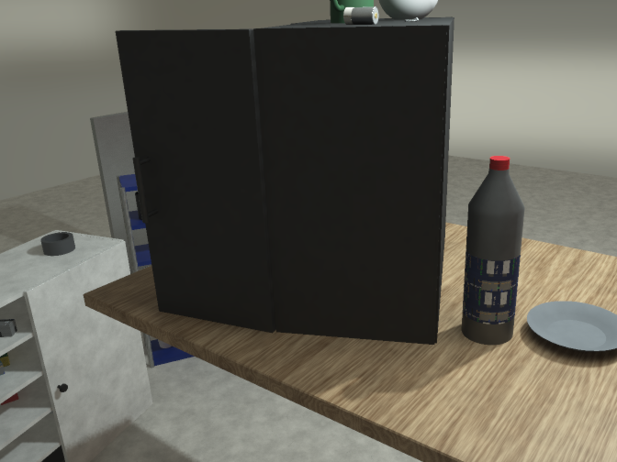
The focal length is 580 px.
Q1. camera distance: the bowl located at column 408, row 8 less than the battery located at column 361, row 16? (Y/N)
A1. N

Q2. Depth of the bottle located at column 492, row 257 from the viewer? Answer in millimeters.
A2. 908 mm

Q3. Guess how far the plate located at column 578, row 325 is from the lens. Answer in millimeters.
A3. 998 mm

Q4. Estimate the camera's range to point column 147, row 172. Answer in millimeters.
A4. 1026 mm

Q5. Report the depth value at point column 148, row 415. Answer in millimeters.
A5. 2328 mm

Q6. Measure the plate located at column 578, row 325 to the bowl located at column 408, row 8, straight line. Answer in millimeters.
A6. 666 mm

